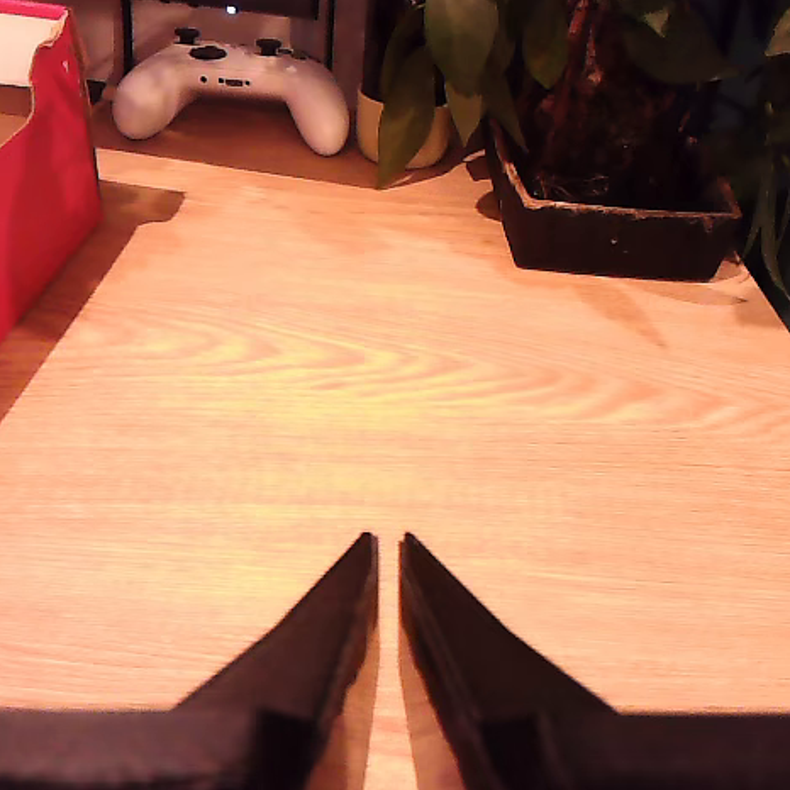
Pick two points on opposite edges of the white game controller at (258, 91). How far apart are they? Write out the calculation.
Actual span ≈ 14.7 cm
Edge pixels: (122, 80), (343, 99)
Span in the image = √((343 - 122)² + (99 - 80)²) = 222 px
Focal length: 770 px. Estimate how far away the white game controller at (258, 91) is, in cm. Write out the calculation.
Depth = focal length · actual span / span in the image = 770 · 14.7 / 222 = 51.0 cm
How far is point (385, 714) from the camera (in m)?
0.227
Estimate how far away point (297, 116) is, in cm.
53.3
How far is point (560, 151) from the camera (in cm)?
46.6
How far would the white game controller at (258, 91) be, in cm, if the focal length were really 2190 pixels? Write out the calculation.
Depth = focal length · actual span / span in the image = 2190 · 14.7 / 222 = 145.0 cm
